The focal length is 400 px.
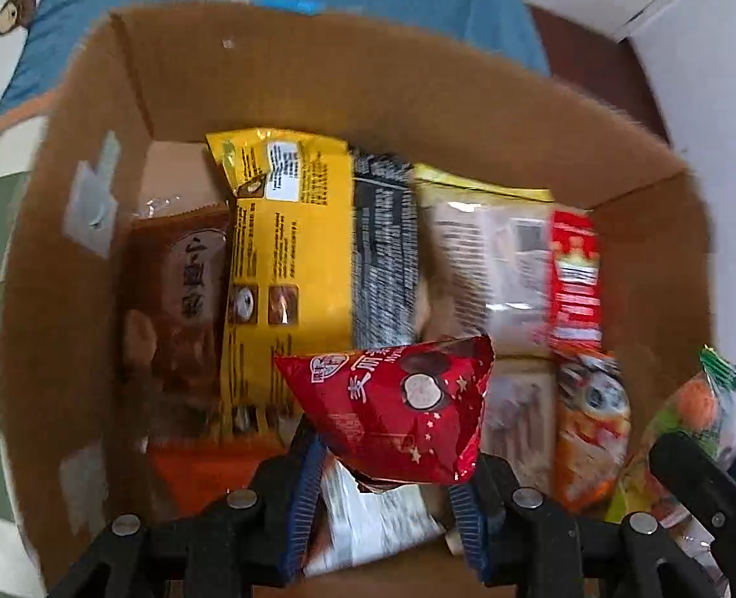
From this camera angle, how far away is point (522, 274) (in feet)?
0.64

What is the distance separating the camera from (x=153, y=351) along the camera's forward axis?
159 mm

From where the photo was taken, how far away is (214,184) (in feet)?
0.64

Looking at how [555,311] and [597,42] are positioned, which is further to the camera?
[597,42]

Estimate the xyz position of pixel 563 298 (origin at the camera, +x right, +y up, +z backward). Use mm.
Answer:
(131, 3, -245)

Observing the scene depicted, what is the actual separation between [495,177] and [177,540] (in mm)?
243

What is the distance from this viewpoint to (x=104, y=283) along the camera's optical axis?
15.0 centimetres

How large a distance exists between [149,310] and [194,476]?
0.249 feet

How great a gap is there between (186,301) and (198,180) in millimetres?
75

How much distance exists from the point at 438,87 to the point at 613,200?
185 mm

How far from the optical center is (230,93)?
15.7 centimetres

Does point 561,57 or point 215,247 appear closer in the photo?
point 215,247

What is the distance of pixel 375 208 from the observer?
188 mm

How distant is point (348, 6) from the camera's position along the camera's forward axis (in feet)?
2.04

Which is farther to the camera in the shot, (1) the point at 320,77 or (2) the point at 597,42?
(2) the point at 597,42

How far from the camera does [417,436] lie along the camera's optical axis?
3.19 inches

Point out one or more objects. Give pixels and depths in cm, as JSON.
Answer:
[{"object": "brown packet", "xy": [178, 301], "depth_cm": 16.0}, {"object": "yellow packet", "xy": [288, 256], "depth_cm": 16.4}, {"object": "open cardboard box", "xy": [56, 282], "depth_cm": 10.7}, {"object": "black-and-white packet", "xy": [385, 256], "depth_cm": 18.8}, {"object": "small red packet", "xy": [394, 414], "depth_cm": 8.4}]

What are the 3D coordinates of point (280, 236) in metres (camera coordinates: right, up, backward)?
(-0.037, 0.027, -0.163)
